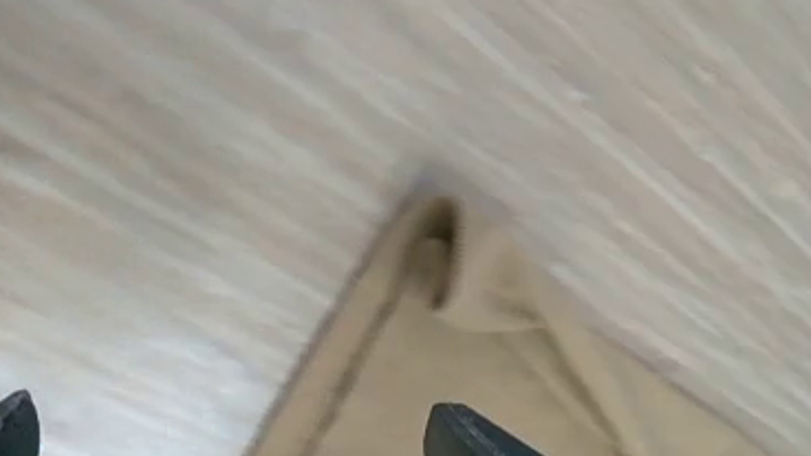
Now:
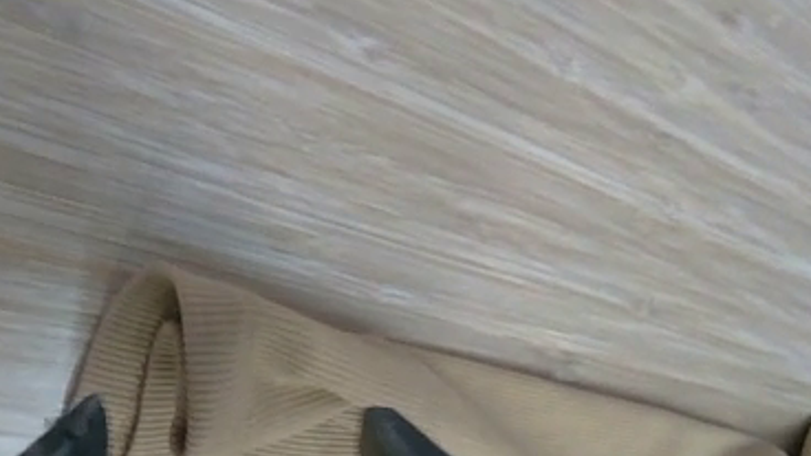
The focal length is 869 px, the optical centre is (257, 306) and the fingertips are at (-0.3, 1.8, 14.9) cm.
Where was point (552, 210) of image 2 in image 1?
[678, 247]
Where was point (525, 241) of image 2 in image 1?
[655, 262]
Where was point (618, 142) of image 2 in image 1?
[731, 212]
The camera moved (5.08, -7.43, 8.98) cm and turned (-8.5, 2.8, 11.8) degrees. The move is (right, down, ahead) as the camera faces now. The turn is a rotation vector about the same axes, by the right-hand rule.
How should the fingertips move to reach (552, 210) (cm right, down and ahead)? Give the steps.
Same point in image 1: (678, 247)
Lens distortion: small
With the camera's turn undone = (678, 247) rotated by (8.5, -2.8, -11.8) degrees = (604, 37)
Disparity in y = 37 - 210 = -173 px
Pixels from centre = 37 - 306 = -269 px
Depth = (focal length × move down - pixels from centre × move ahead) / disparity = (869 × (-7.43) - (-269) × 8.98) / (-173) = (-6456.67 - (-2415.62)) / (-173) = -4041.05 / (-173) = 23.4 cm
Right of the camera = (x - centre x) × depth / focal length = (552 - 257) × 23.4 / 869 = 7.9 cm
Down from the camera = (y - centre y) × depth / focal length = (210 - 306) × 23.4 / 869 = -2.6 cm
Offset = (right, down, depth) - fingertips = (7.9, -2.6, 23.4) - (-0.3, 1.8, 14.9) = (8.2, -4.4, 8.5) cm
If I closed now, would that point be between the fingertips? no
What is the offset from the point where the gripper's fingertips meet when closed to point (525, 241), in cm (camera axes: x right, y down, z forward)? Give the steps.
Same point in image 1: (655, 262)
Lens distortion: small
With the camera's turn undone = (655, 262) rotated by (8.5, -2.8, -11.8) degrees = (584, 57)
Disparity in y = 57 - 241 = -184 px
Pixels from centre = 57 - 306 = -249 px
Depth = (focal length × move down - pixels from centre × move ahead) / disparity = (869 × (-7.43) - (-249) × 8.98) / (-184) = (-6456.67 - (-2236.02)) / (-184) = -4220.65 / (-184) = 22.9 cm
Right of the camera = (x - centre x) × depth / focal length = (525 - 257) × 22.9 / 869 = 7.1 cm
Down from the camera = (y - centre y) × depth / focal length = (241 - 306) × 22.9 / 869 = -1.7 cm
Offset = (right, down, depth) - fingertips = (7.1, -1.7, 22.9) - (-0.3, 1.8, 14.9) = (7.4, -3.5, 8.0) cm
If I closed now, would that point be between the fingertips? no
